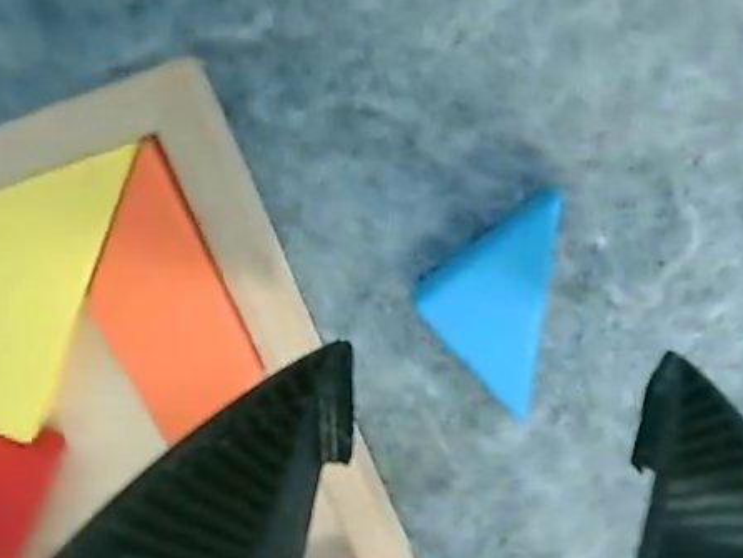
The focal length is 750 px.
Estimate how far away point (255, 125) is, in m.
0.137
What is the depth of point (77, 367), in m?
0.153
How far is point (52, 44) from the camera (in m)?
0.133
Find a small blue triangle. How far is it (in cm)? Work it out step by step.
Pixel: (482, 300)
Edges: (419, 286), (546, 306)
Size in pixels = √((546 − 419)² + (306 − 286)²) = 129 px
True size ≈ 2.4 cm
Distance = focal length × true size / size in pixels = 750 × 2.4 / 129 = 14.0 cm
